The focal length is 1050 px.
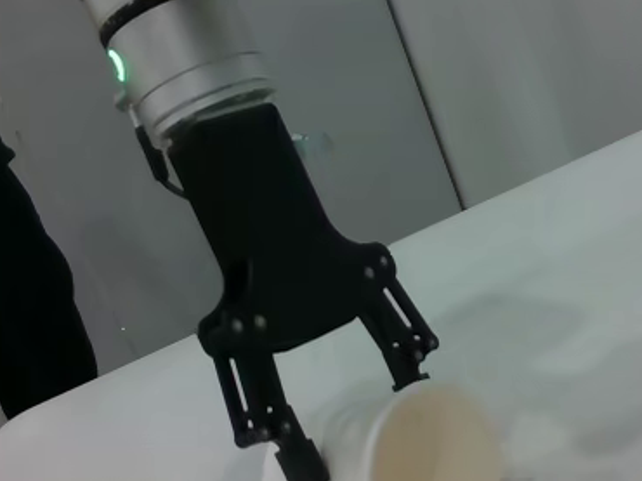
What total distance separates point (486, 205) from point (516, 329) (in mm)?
222

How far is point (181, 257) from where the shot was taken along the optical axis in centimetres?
212.5

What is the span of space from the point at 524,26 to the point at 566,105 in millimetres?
130

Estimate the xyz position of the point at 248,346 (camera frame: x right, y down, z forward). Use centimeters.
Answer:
(-2.6, 3.9, 38.7)

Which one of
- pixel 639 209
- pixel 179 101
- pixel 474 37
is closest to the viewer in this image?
pixel 179 101

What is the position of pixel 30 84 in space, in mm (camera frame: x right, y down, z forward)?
(-525, -282, 1985)

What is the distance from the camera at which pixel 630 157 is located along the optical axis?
768 mm

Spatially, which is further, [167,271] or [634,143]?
[167,271]

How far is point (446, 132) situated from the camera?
2.02 m

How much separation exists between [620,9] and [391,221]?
1.02 metres

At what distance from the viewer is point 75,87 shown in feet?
6.56

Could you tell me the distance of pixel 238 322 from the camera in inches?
15.14

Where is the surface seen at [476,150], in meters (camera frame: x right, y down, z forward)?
(0.280, -0.163, 1.885)

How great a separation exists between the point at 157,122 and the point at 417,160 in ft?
5.92

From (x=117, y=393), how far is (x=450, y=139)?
139.4cm

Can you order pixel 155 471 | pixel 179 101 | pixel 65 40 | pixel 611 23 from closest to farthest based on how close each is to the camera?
pixel 179 101, pixel 155 471, pixel 611 23, pixel 65 40

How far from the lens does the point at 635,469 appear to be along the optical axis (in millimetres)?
417

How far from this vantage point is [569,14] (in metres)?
1.34

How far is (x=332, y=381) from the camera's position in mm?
598

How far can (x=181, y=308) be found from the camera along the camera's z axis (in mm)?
2154

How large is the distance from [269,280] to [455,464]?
10.7cm

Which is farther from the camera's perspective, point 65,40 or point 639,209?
point 65,40

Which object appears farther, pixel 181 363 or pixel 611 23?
pixel 611 23
